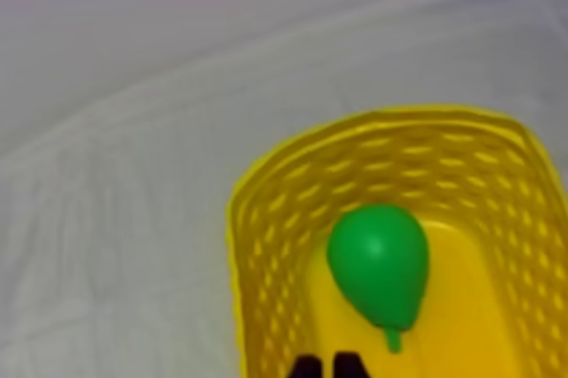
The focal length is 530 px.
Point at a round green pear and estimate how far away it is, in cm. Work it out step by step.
Location: (377, 254)
Edge pixels: (344, 215), (419, 303)
Apparent size = sqrt((419 - 344)**2 + (303 - 215)**2) = 116 px
True size ~ 7.0 cm
Distance from the camera = focal length * true size / apparent size = 530 * 7.0 / 116 = 32.0 cm
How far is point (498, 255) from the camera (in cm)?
35.1
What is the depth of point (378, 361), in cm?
33.6
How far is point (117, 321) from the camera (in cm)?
36.7
